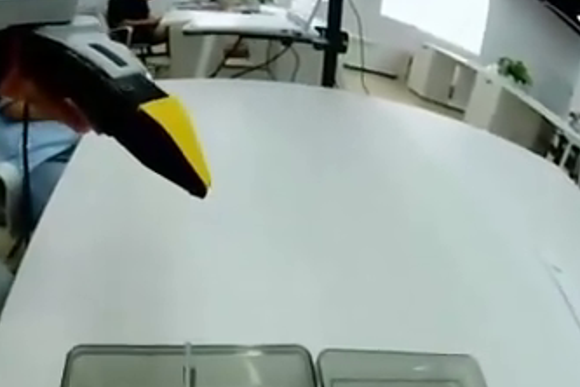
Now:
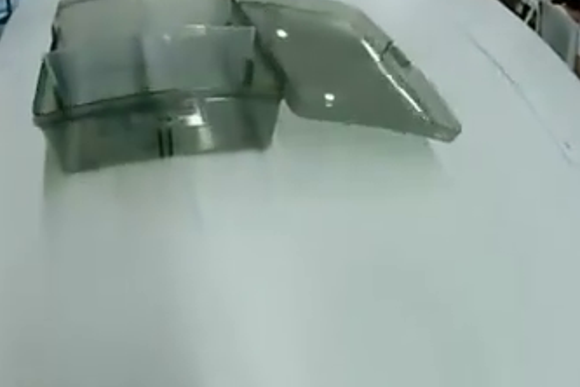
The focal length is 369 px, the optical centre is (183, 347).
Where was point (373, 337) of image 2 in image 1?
out of view
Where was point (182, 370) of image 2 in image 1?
out of view
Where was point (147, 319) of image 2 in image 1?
out of view
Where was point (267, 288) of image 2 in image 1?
out of view
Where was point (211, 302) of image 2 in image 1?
out of view
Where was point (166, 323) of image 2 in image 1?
out of view
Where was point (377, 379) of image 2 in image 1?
out of view
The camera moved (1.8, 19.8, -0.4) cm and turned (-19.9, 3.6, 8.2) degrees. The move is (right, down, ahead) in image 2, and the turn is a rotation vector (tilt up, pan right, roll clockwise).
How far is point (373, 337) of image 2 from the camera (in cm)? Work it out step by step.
Same point in image 1: out of view, so can't triangulate
Depth by eye ≈ 14.6 cm
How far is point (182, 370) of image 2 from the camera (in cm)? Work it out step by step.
Same point in image 1: out of view, so can't triangulate
Depth by eye ≈ 14.6 cm
